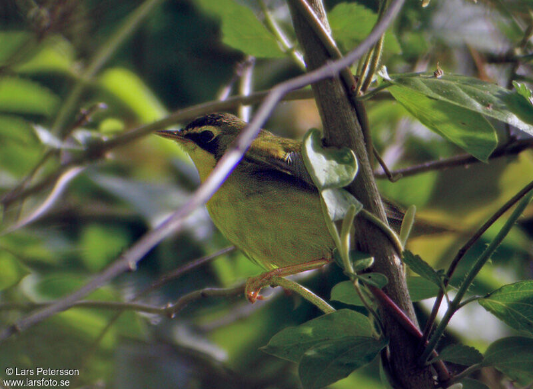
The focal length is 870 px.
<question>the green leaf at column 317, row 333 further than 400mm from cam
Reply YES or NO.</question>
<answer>NO</answer>
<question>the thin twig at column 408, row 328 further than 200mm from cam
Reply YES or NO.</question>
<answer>YES</answer>
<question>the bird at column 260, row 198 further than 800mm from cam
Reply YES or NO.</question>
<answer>NO</answer>
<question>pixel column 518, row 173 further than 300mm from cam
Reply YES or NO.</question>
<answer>YES</answer>
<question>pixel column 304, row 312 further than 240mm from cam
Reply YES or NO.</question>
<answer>YES</answer>
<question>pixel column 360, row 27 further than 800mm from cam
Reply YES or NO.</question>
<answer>NO</answer>
